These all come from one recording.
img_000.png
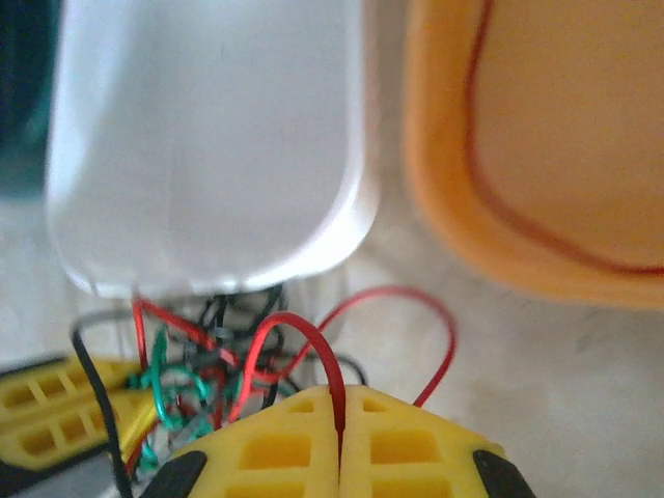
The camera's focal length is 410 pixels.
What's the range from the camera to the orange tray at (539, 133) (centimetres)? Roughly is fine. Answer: About 18 centimeters from the camera.
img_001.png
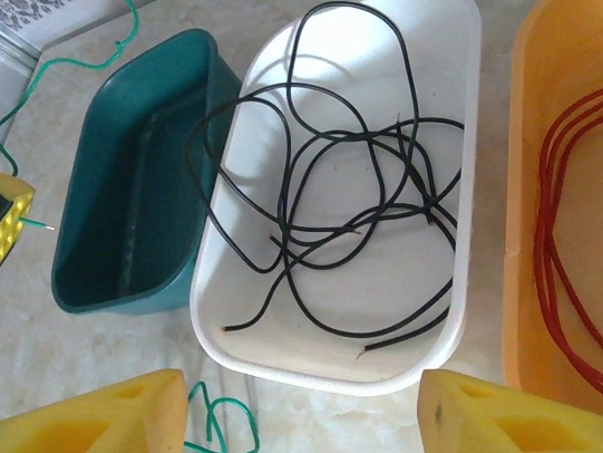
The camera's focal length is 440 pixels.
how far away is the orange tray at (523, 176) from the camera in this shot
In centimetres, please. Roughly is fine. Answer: Close to 20 centimeters.
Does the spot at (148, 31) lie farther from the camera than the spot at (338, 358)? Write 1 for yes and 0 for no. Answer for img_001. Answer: 1
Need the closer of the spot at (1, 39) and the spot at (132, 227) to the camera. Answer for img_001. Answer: Should be the spot at (132, 227).
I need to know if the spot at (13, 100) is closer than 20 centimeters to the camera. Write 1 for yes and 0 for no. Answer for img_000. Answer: 0
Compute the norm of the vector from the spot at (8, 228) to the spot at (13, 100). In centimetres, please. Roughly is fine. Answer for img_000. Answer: ~11 centimeters
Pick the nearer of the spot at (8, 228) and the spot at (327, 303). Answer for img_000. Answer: The spot at (327, 303) is the nearer one.
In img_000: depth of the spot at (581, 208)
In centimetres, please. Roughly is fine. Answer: 17 centimeters.
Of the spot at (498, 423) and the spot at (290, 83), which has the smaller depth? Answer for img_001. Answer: The closer one is the spot at (498, 423).
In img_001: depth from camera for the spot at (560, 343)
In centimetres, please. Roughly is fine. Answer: I'd say 20 centimeters.
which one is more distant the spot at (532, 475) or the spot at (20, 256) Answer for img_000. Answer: The spot at (20, 256) is farther.
